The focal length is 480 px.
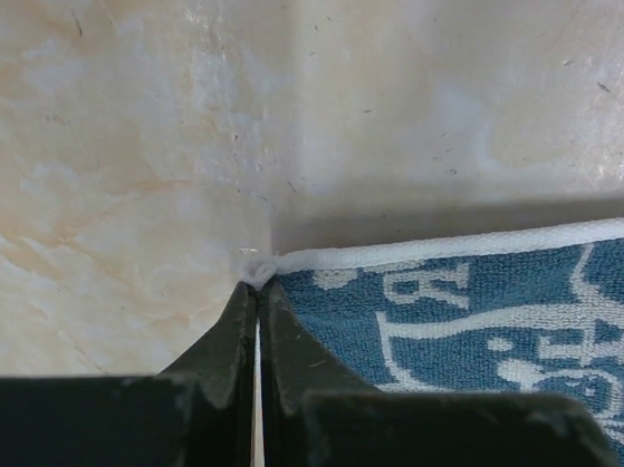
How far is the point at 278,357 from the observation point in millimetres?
88

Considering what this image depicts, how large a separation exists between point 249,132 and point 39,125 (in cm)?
7.0

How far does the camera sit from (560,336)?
0.508 ft

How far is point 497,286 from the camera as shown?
14.9 centimetres

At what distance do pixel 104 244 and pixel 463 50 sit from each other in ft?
0.43

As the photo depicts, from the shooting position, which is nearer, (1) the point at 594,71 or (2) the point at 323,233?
(1) the point at 594,71

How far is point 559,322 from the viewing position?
15.2 centimetres

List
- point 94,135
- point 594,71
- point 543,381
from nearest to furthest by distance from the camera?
1. point 594,71
2. point 94,135
3. point 543,381

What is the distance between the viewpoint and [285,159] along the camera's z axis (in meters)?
0.14

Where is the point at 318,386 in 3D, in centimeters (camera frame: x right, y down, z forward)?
(0.1, 2.3, 7.4)

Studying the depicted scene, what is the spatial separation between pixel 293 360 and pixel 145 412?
0.06 metres

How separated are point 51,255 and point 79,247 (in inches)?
0.59

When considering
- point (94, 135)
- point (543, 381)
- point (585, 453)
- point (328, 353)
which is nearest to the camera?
point (585, 453)

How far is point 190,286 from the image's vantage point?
17.5 centimetres

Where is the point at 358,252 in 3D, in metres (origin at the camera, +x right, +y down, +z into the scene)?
(0.014, 0.006, 0.147)

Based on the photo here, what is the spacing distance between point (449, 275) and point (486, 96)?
5.4cm

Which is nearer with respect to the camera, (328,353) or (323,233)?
(328,353)

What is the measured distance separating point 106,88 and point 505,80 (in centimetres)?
10.7

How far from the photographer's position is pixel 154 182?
15.1 cm

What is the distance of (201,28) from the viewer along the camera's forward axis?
0.401ft

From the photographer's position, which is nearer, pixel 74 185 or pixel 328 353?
pixel 328 353

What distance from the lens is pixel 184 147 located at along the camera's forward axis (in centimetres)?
14.3

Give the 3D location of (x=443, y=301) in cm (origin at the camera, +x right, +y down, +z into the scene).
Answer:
(4.0, 2.1, 15.4)
